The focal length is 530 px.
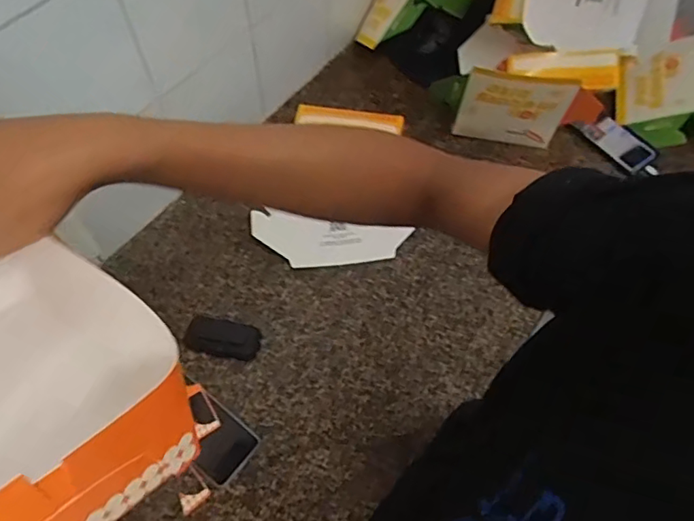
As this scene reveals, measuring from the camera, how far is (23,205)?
0.279m

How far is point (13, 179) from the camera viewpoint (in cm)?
27.2

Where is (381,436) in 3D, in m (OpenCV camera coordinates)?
(0.047, 0.241, 0.732)

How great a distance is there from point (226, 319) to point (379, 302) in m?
0.236

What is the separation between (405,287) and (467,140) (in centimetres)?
33.5

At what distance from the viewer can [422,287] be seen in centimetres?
83.9

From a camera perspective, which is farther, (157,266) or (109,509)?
(157,266)

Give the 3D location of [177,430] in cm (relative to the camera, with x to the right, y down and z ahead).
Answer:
(-7.5, 7.4, 23.4)

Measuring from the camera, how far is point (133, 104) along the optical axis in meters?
0.723

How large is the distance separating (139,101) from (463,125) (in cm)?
53.9

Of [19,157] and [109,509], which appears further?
[19,157]

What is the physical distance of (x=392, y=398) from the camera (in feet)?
2.485

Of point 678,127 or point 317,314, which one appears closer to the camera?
point 317,314

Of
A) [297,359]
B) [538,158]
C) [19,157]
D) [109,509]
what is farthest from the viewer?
[538,158]

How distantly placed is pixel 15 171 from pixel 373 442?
0.581 metres

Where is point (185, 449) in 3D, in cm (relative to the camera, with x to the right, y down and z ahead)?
(-7.3, 8.5, 24.0)

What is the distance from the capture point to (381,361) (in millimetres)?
782

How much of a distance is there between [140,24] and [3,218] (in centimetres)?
65.2

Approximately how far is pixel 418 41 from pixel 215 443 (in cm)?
82.9

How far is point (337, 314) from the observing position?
2.686 feet

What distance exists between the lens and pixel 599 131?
3.172 feet

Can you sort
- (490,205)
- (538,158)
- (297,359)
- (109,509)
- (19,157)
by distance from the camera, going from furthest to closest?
(538,158), (297,359), (490,205), (19,157), (109,509)

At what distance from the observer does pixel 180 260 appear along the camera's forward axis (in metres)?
0.864
